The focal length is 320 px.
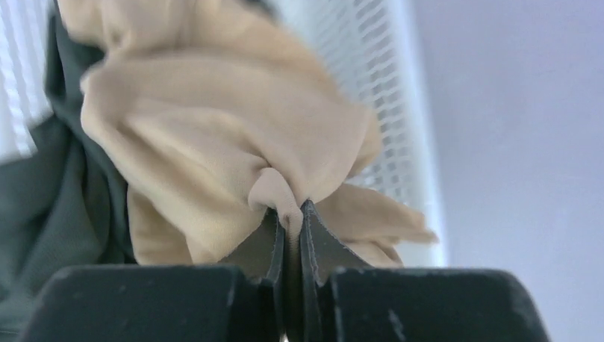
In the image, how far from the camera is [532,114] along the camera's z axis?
0.246 m

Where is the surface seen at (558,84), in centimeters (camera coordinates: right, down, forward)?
(17.8, -6.0, 22.5)

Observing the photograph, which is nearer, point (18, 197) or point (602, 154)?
point (18, 197)

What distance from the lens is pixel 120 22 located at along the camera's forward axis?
0.162 meters

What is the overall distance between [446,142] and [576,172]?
0.119 metres

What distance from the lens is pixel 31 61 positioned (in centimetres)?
26.1

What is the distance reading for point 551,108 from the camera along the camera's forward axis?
232mm

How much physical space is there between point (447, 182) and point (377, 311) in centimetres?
34.3

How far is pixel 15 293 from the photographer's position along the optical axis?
161mm

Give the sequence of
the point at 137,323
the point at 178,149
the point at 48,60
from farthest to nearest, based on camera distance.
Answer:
the point at 48,60 > the point at 178,149 > the point at 137,323

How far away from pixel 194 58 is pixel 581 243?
11.39 inches

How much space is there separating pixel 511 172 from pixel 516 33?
0.110 m

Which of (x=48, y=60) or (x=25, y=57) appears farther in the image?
(x=25, y=57)

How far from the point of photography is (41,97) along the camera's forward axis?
0.262 m

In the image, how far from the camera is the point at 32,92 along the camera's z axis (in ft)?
0.855

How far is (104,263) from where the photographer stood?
190 mm

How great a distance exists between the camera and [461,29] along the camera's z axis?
0.940 feet

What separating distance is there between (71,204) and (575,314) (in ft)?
1.185

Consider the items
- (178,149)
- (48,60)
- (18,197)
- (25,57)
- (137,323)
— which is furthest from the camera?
(25,57)

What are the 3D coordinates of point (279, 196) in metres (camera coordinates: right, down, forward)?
(-0.009, 0.010, 0.125)

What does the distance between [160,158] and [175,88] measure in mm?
38

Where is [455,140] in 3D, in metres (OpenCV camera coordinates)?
(0.152, -0.030, 0.322)

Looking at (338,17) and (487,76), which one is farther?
(338,17)
